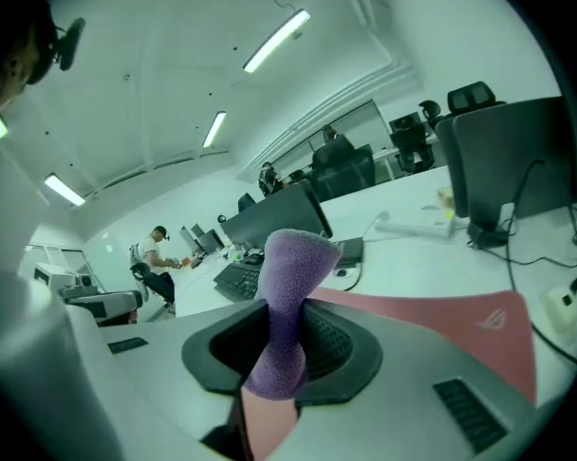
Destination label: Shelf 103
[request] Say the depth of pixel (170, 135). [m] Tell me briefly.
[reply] Pixel (170, 135) has a depth from the camera of 2.36 m.
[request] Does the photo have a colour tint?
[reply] Yes, the whole picture has a greenish tint.
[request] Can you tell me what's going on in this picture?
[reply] A gripper holds a purple cloth above a white desk with a pink mat, in an office with monitors, black chairs and people in the background.
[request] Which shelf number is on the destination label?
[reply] The label says shelf 103.
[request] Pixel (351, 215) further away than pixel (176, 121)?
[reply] no
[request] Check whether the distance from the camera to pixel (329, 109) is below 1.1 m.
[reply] no
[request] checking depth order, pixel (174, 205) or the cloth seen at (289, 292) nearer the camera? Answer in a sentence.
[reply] Between pixel (174, 205) and the cloth seen at (289, 292), the one that comes first in depth is the cloth seen at (289, 292).
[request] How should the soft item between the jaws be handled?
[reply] Grip it just firmly enough that it doesn't slip, since it is soft and squashes easily.
